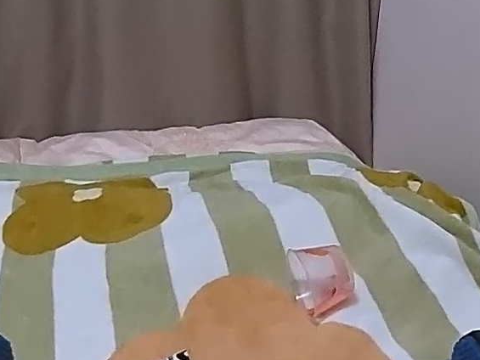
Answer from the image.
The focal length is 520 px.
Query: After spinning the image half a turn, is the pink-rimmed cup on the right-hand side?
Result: no
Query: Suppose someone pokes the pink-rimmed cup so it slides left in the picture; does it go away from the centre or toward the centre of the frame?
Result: toward the centre
